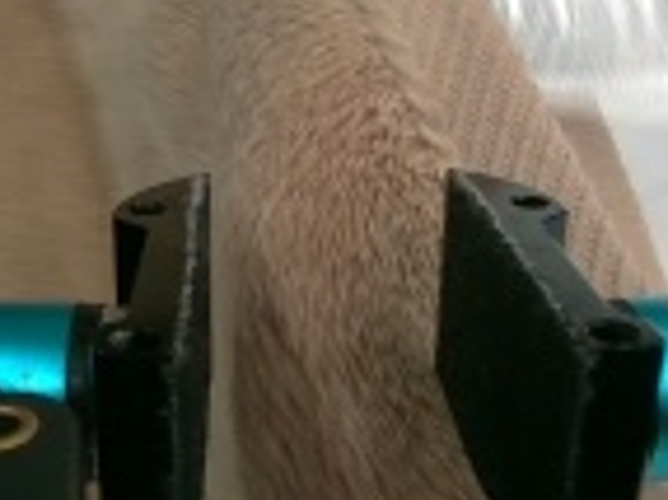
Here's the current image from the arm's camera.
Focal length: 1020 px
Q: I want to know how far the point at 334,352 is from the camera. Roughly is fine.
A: 12 cm
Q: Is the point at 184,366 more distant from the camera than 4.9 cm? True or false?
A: true
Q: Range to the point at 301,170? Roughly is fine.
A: 14 cm
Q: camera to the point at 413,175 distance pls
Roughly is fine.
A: 14 cm
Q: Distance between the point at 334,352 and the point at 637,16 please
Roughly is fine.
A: 15 cm
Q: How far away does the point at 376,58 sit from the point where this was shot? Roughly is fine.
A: 16 cm
